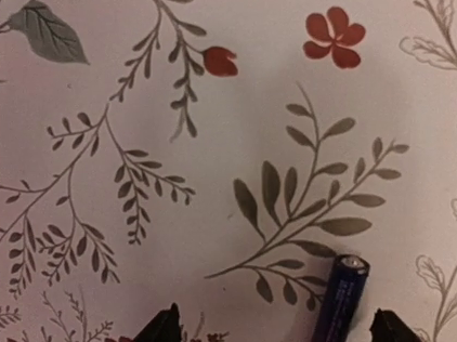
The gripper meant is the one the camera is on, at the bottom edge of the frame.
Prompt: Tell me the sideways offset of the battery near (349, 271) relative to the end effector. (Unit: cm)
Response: The arm's lateral step to align the jaws with the battery near (349, 271) is 1.9 cm to the right.

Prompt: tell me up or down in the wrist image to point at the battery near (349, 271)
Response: To point right at the battery near (349, 271), the image-frame shift for the gripper is up.

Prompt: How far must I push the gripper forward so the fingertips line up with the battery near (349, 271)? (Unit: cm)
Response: Ignoring sideways offset, the battery near (349, 271) is ahead of the fingertips along the gripper's pointing direction by 0.6 cm.

